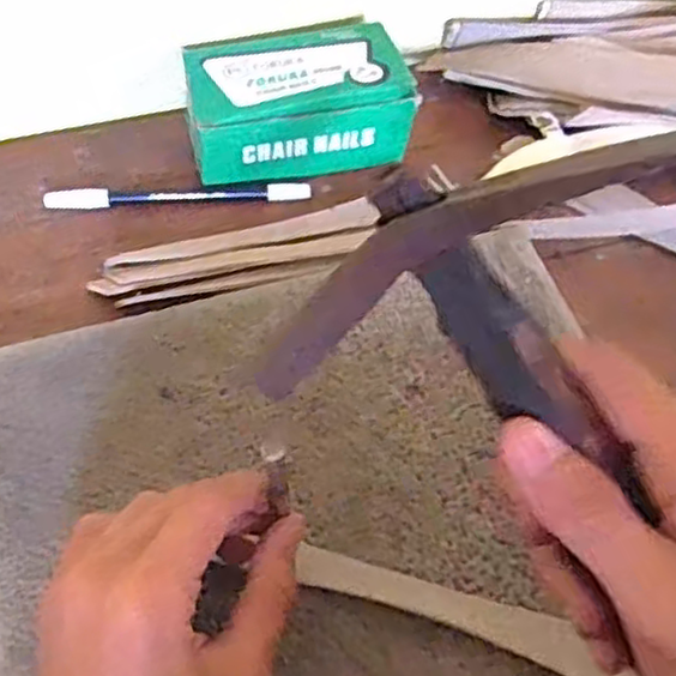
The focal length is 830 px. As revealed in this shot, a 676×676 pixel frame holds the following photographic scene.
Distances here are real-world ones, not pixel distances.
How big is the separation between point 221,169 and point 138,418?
0.504 feet

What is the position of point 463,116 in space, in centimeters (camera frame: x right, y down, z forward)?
(7.2, -13.3, 51.0)

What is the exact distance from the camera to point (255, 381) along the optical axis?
38.9 centimetres

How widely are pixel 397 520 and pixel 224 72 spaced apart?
0.256 m

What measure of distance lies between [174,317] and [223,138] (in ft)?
0.346

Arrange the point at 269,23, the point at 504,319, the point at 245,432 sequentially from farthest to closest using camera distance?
the point at 269,23 → the point at 245,432 → the point at 504,319

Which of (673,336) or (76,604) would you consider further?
(673,336)

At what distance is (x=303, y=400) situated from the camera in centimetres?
38.8

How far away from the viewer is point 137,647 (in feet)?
0.829

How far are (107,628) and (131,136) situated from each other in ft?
1.036

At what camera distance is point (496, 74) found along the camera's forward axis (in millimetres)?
502

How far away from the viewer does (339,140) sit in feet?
1.515

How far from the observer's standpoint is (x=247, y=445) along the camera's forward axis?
0.375 m

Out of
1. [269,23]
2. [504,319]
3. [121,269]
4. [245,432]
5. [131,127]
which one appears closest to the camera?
[504,319]

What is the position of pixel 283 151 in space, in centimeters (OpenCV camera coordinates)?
(-3.1, -10.3, 45.6)

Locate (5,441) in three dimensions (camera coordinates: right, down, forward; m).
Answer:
(-0.150, 0.047, 0.361)

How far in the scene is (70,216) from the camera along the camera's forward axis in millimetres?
450

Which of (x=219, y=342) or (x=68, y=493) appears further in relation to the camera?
(x=219, y=342)

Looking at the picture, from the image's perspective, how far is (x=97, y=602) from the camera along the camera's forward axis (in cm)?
25.9

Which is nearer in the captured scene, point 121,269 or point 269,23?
point 121,269

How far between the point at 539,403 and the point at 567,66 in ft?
1.066

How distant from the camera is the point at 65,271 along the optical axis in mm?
431

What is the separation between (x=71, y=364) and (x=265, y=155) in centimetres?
15.9
